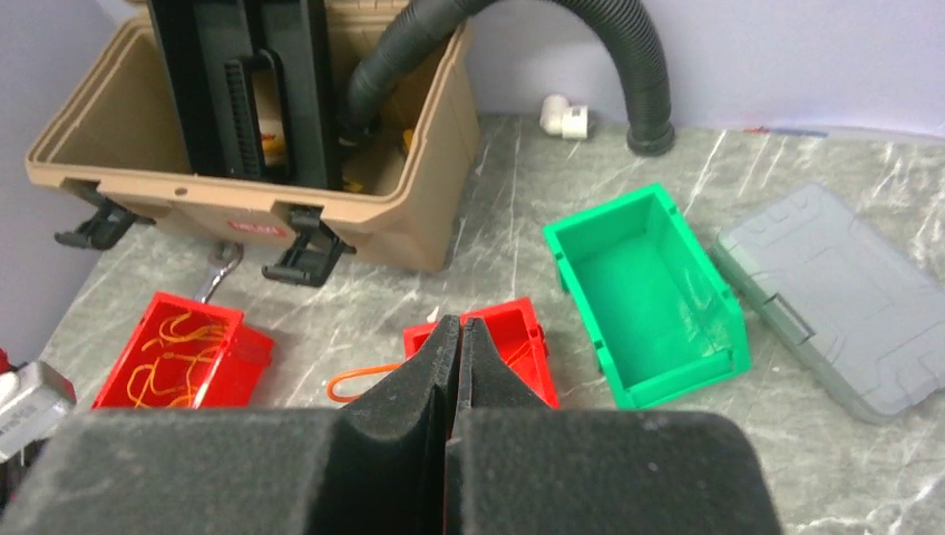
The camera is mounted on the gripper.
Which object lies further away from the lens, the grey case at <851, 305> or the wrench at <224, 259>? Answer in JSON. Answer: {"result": "wrench"}
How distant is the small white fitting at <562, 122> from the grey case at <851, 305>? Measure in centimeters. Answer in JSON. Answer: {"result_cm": 34.0}
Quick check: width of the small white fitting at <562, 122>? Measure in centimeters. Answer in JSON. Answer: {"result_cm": 5.7}
